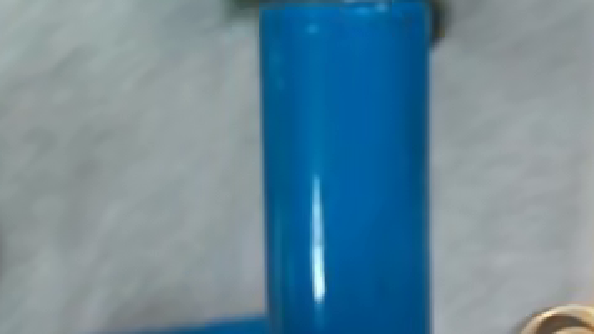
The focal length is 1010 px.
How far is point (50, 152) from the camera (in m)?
0.278
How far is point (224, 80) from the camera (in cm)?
29.3
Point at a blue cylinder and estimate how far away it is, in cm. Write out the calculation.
Pixel: (342, 65)
Endpoints: (267, 258), (427, 257)
Apparent size = √((427 - 267)² + (258 - 257)²) = 160 px
Real size ≈ 1.4 cm
Distance = focal length · real size / apparent size = 1010 · 1.4 / 160 = 8.8 cm
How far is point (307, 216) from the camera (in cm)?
8.8
